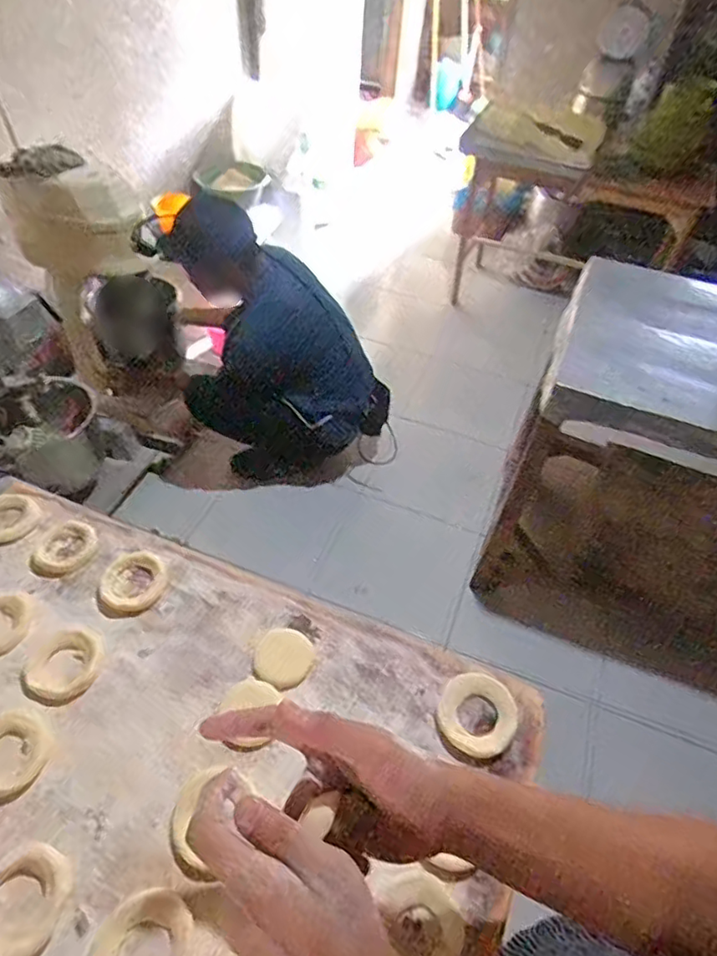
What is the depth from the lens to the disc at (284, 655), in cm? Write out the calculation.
Edge pixels: (252, 659), (315, 659)
True size parallel to the image plane: about 5.7 cm
Size in the image = 315 - 252 = 63 px
Focal length: about 590 px
Depth = focal length * true size / size in the image = 590 * 5.7 / 63 = 53.4 cm
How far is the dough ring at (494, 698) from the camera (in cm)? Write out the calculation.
Edge pixels: (477, 672), (477, 761)
True size parallel to the image plane: about 7.8 cm
Size in the image = 761 - 672 = 89 px
Depth = focal length * true size / size in the image = 590 * 7.8 / 89 = 51.7 cm
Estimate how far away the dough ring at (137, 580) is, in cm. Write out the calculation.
Edge pixels: (99, 583), (167, 583)
True size parallel to the image plane: about 6.8 cm
Size in the image = 167 - 99 = 68 px
Depth = focal length * true size / size in the image = 590 * 6.8 / 68 = 59.0 cm
